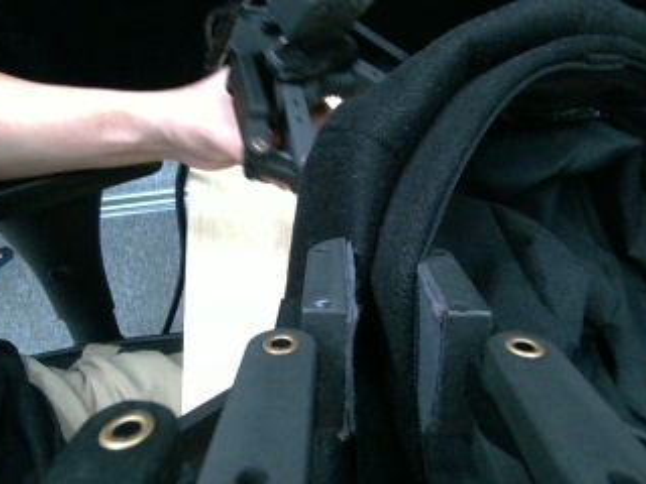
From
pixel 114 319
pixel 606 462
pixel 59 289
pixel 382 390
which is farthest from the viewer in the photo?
pixel 114 319

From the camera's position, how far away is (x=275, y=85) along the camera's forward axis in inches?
8.47

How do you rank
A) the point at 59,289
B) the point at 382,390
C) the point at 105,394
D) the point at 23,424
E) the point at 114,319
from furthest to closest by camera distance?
1. the point at 114,319
2. the point at 59,289
3. the point at 105,394
4. the point at 23,424
5. the point at 382,390

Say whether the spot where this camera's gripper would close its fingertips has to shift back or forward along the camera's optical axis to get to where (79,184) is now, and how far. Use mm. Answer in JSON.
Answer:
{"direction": "forward", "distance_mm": 251}

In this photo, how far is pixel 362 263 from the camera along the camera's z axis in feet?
0.325

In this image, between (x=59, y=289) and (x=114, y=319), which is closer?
(x=59, y=289)

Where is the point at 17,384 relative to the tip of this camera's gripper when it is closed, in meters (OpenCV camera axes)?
(-0.245, 0.100, 0.224)

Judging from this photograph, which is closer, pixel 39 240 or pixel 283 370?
pixel 283 370

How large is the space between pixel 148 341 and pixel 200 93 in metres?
0.319

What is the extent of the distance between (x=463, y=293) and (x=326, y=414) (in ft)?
0.107

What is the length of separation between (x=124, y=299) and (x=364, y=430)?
1160 mm

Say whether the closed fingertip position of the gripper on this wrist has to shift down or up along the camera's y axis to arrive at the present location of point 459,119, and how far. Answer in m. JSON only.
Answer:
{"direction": "up", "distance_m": 0.035}

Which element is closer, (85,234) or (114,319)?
(85,234)

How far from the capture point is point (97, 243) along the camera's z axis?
465 millimetres

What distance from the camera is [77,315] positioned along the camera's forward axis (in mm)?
530

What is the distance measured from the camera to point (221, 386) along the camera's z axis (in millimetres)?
288

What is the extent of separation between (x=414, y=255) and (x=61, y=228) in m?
0.426

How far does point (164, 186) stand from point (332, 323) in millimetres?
1373

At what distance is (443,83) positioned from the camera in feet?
0.321

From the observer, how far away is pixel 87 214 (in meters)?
0.427

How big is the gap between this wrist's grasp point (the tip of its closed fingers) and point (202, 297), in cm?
24.3

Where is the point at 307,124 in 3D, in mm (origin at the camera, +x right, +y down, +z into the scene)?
(-7, -55, 204)

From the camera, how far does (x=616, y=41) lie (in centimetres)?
10.8

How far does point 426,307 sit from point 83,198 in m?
0.409

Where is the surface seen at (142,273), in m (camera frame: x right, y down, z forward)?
(-0.479, 0.083, 1.171)

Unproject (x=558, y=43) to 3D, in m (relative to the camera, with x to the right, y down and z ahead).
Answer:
(0.055, -0.046, 0.100)

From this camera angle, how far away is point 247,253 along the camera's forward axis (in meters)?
0.355
